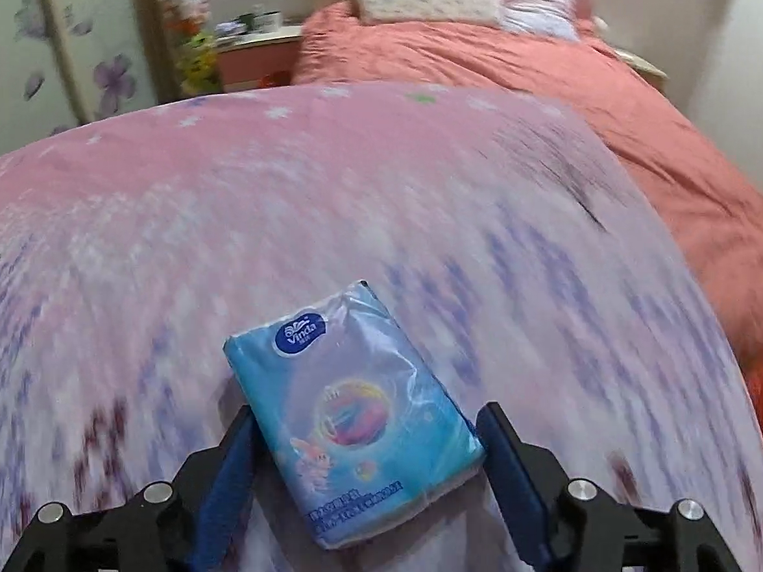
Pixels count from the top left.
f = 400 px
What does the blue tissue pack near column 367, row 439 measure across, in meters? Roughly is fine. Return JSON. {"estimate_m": 0.05}
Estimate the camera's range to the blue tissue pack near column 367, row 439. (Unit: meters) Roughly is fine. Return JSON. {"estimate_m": 0.10}
